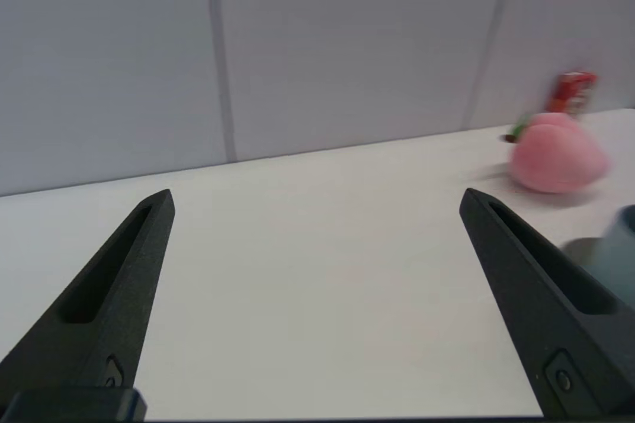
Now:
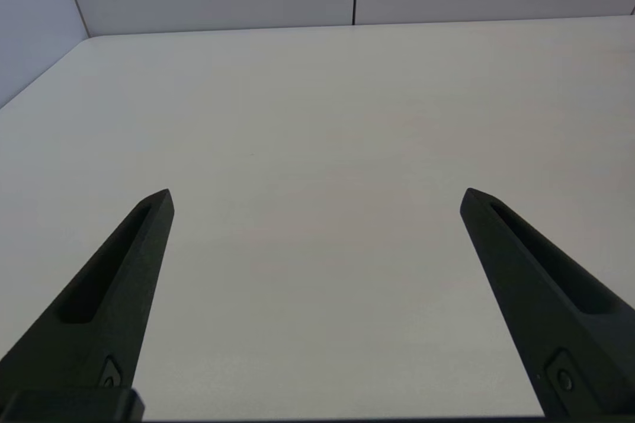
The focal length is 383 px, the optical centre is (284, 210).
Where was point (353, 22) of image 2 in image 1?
[231, 160]
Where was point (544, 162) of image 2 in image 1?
[425, 343]
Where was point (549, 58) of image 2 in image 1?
[411, 197]
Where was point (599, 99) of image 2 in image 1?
[455, 248]
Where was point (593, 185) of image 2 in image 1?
[467, 366]
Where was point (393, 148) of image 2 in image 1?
[294, 350]
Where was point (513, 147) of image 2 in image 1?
[398, 327]
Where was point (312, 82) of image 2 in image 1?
[203, 258]
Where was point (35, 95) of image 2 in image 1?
out of view
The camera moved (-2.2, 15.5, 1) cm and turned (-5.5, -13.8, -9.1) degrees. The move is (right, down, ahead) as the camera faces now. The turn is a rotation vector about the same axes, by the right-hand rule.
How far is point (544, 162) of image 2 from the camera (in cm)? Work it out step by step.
In image 1: (425, 343)
Lens distortion: small
Without the rotation = (425, 343) rotated by (5.5, 13.8, 9.1) degrees = (511, 346)
Shift in y = 346 - 162 = 184 px
Pixels from centre = 346 - 210 = 136 px
Depth = (focal length * move down - pixels from centre * move ahead) / shift = (383 * 15.5 - 136 * 1) / 184 = (5936.5 - 136) / 184 = 5800.5 / 184 = 31.5 cm
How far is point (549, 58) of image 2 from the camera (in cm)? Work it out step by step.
In image 1: (411, 197)
Lens distortion: small
Without the rotation = (411, 197) rotated by (5.5, 13.8, 9.1) degrees = (529, 187)
Shift in y = 187 - 58 = 129 px
Pixels from centre = 187 - 210 = -23 px
Depth = (focal length * move down - pixels from centre * move ahead) / shift = (383 * 15.5 - (-23) * 1) / 129 = (5936.5 - (-23)) / 129 = 5959.5 / 129 = 46.2 cm
